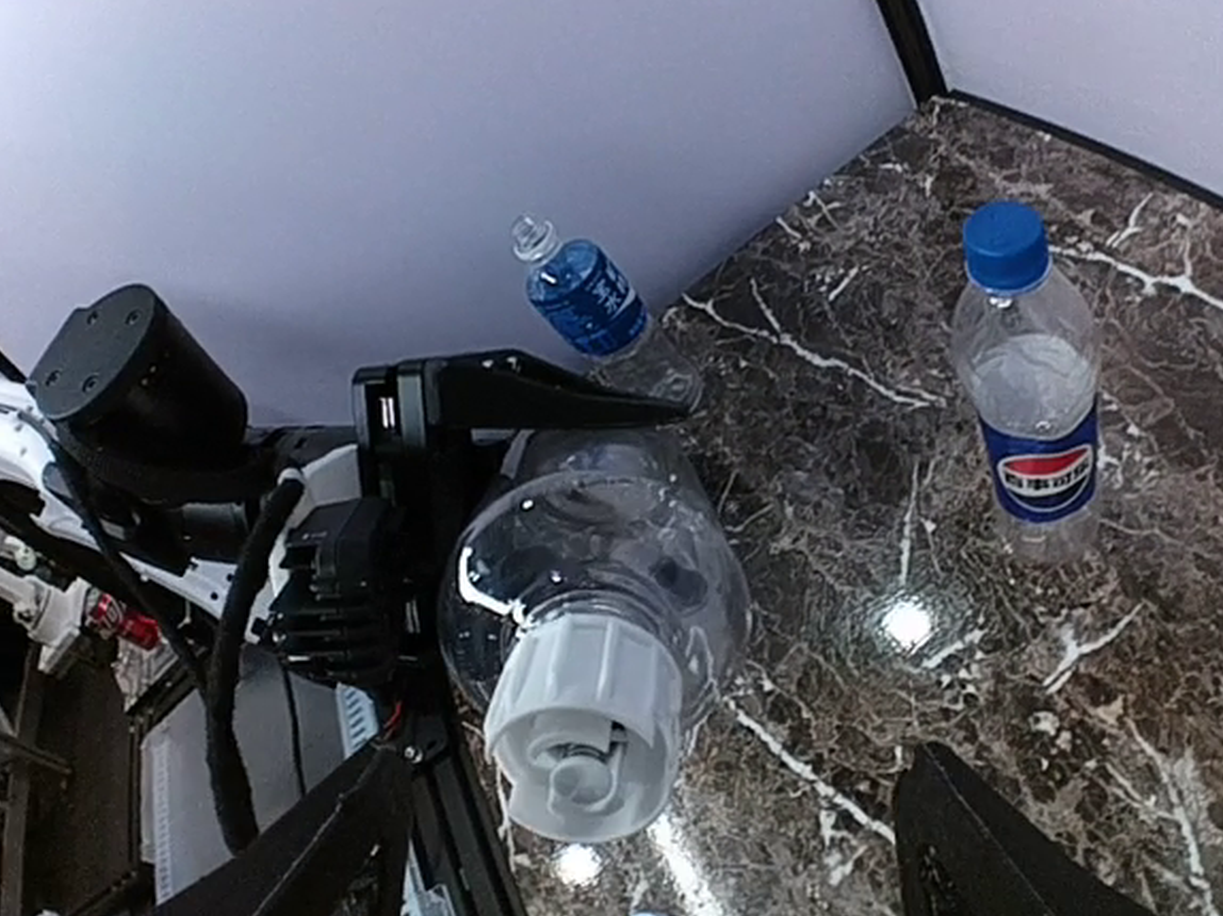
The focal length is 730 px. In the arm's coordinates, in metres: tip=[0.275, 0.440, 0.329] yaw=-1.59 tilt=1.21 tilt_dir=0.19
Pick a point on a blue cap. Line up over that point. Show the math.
Blue cap: at (1002, 235)
Where the gripper would land: (952, 872)
Error right in the image ≈ 0.092 m
Error up in the image ≈ 0.173 m
Image right, in the arm's axes = (cos(yaw), sin(yaw)) = (cos(-1.59), sin(-1.59)) = (-0.019, -1.000)
Image up, in the arm's axes = (-sin(yaw), cos(yaw)) = (1.000, -0.019)
Move = error right · image right + error up · image up = 0.092 · (-0.019, -1.000) + 0.173 · (1.000, -0.019) = (0.171, -0.095) m
Target = tip + move = (0.275, 0.440) + (0.171, -0.095) = (0.446, 0.345) m
Distance to move = √(0.171² + (-0.095)²) = 0.196 m
Lined up already (within 0.02 m)? 0.196 ≥ 0.02, so no
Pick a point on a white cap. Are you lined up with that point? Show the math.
White cap: at (580, 723)
Where the gripper would land: (952, 872)
Error right in the image ≈ -0.012 m
Error up in the image ≈ 0.012 m
Image right, in the arm's axes = (cos(yaw), sin(yaw)) = (cos(-1.59), sin(-1.59)) = (-0.019, -1.000)
Image up, in the arm's axes = (-sin(yaw), cos(yaw)) = (1.000, -0.019)
Move = error right · image right + error up · image up = -0.012 · (-0.019, -1.000) + 0.012 · (1.000, -0.019) = (0.012, 0.012) m
Target = tip + move = (0.275, 0.440) + (0.012, 0.012) = (0.287, 0.452) m
Distance to move = √(0.012² + 0.012²) = 0.017 m
Lined up (within 0.02 m)? 0.017 < 0.02, so yes
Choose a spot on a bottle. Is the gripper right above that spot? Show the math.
Bottle: at (1025, 335)
Where the gripper would land: (952, 872)
Error right in the image ≈ 0.090 m
Error up in the image ≈ 0.161 m
Image right, in the arm's axes = (cos(yaw), sin(yaw)) = (cos(-1.59), sin(-1.59)) = (-0.019, -1.000)
Image up, in the arm's axes = (-sin(yaw), cos(yaw)) = (1.000, -0.019)
Move = error right · image right + error up · image up = 0.090 · (-0.019, -1.000) + 0.161 · (1.000, -0.019) = (0.159, -0.093) m
Target = tip + move = (0.275, 0.440) + (0.159, -0.093) = (0.434, 0.347) m
Distance to move = √(0.159² + (-0.093)²) = 0.184 m
Lined up (within 0.02 m)? 0.184 ≥ 0.02, so no
